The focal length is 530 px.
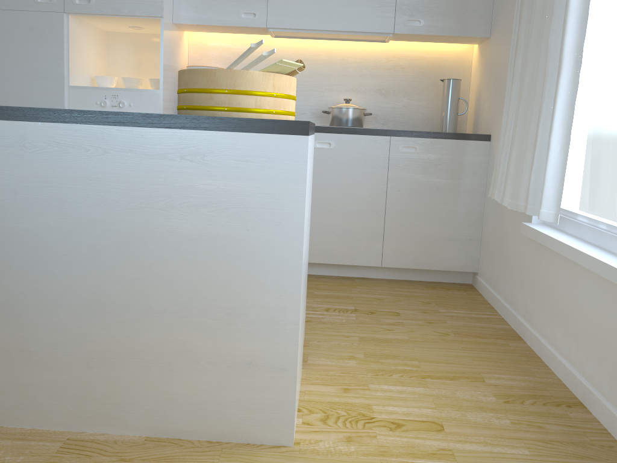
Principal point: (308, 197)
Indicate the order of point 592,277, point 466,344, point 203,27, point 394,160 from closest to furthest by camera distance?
point 592,277
point 466,344
point 394,160
point 203,27

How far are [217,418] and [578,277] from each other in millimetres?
1408

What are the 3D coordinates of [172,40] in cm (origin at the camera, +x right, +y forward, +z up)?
(-87, 339, 100)

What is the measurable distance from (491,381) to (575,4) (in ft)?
4.86

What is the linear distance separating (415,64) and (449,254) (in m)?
1.37

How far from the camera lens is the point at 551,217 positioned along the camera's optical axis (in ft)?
6.94

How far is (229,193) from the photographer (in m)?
1.48

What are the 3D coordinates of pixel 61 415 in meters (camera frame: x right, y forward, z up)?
(-0.73, 1.59, -0.65)

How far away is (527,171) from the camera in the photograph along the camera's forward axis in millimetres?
2280

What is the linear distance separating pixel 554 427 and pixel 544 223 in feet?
3.34

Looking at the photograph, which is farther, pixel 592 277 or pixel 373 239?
pixel 373 239

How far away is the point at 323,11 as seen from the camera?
3341mm

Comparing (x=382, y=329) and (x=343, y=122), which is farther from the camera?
(x=343, y=122)

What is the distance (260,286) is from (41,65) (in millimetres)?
2524

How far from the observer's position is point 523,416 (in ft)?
5.92

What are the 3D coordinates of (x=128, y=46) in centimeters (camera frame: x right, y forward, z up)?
(-128, 379, 108)

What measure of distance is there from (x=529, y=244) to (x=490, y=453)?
3.89ft

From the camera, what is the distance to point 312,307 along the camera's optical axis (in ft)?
9.19

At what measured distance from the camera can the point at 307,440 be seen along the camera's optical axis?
161 cm

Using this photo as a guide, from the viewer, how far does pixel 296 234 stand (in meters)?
1.49

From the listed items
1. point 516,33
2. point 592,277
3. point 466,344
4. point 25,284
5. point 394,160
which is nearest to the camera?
point 25,284

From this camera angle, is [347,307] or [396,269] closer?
[347,307]

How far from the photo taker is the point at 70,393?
158cm
